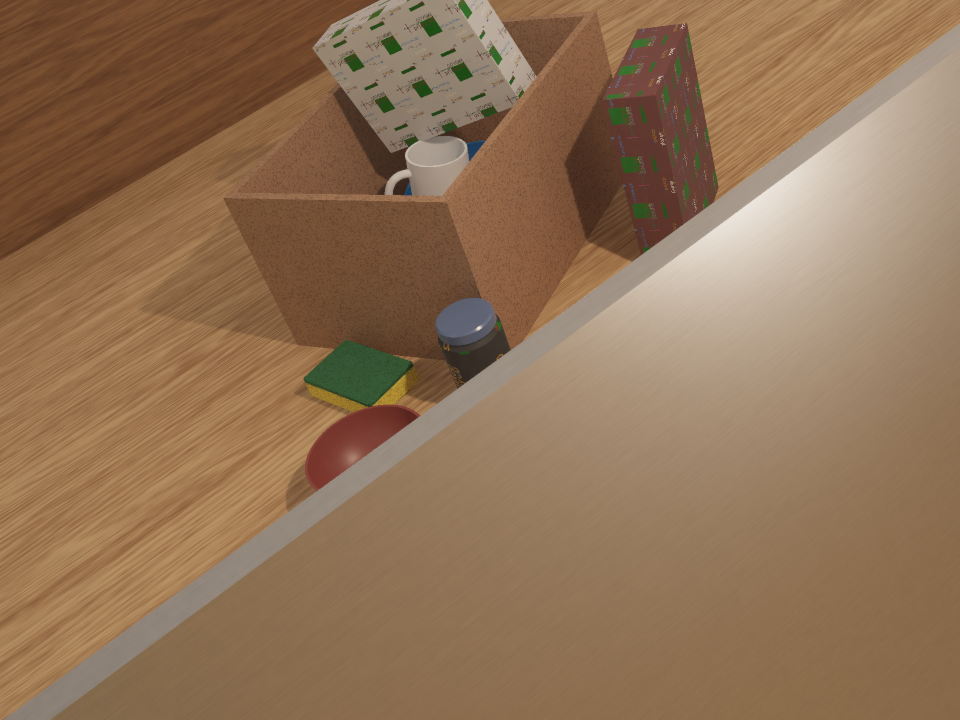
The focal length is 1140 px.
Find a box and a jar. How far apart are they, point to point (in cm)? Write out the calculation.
Box: at (660, 133), depth ≈ 120.1 cm
Jar: at (470, 338), depth ≈ 115.9 cm
Offset in the image plane ≈ 29.4 cm
Depth offset = 120.1 − 115.9 = 4.2 cm
Total distance = √(offset in the image plane² + depth offset²) = √(29.4² + 4.2²) = 29.7 cm
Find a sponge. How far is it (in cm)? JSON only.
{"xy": [361, 377], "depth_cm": 128.0}
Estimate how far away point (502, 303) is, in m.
1.244
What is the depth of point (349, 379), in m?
1.284
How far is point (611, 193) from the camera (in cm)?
145.7
